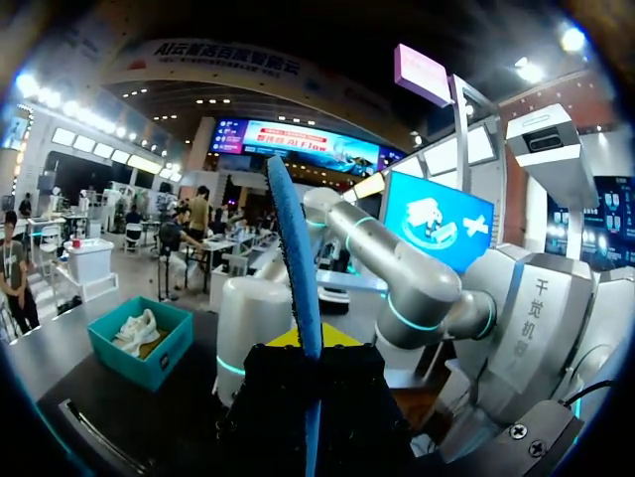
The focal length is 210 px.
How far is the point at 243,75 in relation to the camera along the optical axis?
351.0cm

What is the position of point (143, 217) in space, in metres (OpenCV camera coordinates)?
(-4.429, -0.675, 4.017)

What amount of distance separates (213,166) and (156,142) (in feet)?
7.853

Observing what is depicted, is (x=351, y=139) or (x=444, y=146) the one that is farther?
(x=351, y=139)

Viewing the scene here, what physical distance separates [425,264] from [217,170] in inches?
267.97

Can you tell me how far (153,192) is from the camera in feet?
14.656

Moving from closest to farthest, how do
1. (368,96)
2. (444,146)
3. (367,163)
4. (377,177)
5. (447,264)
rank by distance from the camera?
(447,264) → (444,146) → (368,96) → (377,177) → (367,163)

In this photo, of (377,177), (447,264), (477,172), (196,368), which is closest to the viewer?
(196,368)

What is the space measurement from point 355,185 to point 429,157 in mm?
2945

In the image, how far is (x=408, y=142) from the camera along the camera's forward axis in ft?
15.466

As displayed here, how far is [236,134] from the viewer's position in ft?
18.211

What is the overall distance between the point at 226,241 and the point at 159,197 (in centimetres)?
319.9

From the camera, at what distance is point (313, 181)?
6108mm

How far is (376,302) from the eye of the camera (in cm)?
414.5

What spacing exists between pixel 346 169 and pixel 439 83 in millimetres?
4532

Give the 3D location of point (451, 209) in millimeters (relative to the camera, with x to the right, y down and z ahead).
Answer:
(1088, -274, 1413)

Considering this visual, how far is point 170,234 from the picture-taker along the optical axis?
7.478 ft

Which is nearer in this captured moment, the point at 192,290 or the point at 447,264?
the point at 447,264

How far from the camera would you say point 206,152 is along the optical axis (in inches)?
219.00

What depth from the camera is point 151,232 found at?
14.112 feet

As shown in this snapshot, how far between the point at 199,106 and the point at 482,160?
7056 millimetres

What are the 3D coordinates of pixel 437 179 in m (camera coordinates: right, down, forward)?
(2.289, -1.210, 3.370)

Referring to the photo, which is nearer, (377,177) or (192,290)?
(192,290)
